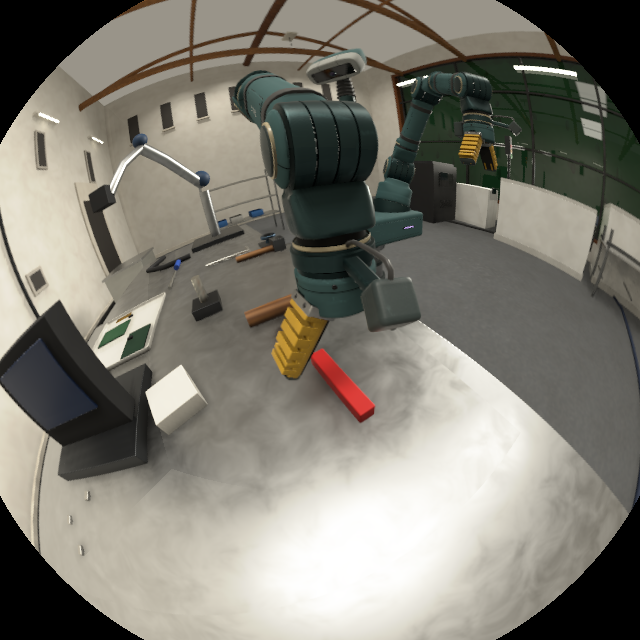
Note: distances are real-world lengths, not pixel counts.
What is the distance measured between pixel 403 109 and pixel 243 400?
971.2 cm

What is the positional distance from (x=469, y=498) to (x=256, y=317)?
1.516 feet

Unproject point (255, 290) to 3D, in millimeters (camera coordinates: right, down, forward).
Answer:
(-180, -82, 591)

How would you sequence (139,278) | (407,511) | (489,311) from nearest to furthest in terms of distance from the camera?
1. (407,511)
2. (139,278)
3. (489,311)

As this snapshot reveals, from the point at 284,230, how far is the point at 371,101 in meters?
7.801

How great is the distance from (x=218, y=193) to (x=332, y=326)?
7.604 meters

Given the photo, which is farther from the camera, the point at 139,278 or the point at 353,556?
the point at 139,278

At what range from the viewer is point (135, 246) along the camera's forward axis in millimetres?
5213

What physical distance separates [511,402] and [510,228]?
4.559 metres

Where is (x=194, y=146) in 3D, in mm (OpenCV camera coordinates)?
(-3947, -5457, 4588)

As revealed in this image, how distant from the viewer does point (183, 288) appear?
71.4 cm

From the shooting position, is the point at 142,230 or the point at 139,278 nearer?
the point at 139,278

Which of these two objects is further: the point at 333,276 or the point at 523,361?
the point at 523,361

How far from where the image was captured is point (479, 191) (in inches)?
134.63

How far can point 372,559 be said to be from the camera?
12.0cm

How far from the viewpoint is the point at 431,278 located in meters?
2.182

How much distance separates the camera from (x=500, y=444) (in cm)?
18.2

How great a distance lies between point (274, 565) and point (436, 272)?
8.857 feet

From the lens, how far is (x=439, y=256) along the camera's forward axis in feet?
8.643

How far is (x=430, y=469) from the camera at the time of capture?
0.623 feet

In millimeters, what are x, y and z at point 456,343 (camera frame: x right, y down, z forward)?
(1008, 174, 1405)

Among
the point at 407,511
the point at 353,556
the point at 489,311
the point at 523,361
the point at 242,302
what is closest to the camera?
the point at 353,556

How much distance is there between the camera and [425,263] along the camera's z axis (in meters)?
2.493
